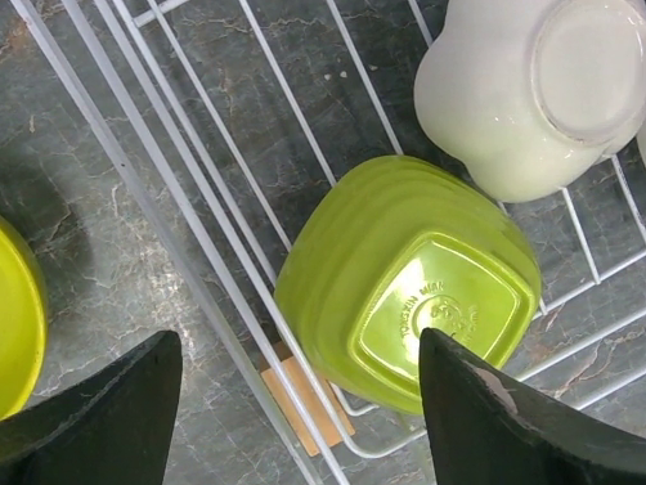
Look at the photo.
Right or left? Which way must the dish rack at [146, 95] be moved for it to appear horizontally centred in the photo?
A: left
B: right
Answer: B
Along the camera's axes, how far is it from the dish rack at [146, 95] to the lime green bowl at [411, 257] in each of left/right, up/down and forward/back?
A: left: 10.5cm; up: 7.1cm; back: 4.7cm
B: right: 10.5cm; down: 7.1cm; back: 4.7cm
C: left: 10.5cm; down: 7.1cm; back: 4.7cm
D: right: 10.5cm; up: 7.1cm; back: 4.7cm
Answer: B
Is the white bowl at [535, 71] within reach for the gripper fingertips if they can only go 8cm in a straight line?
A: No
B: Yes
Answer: A
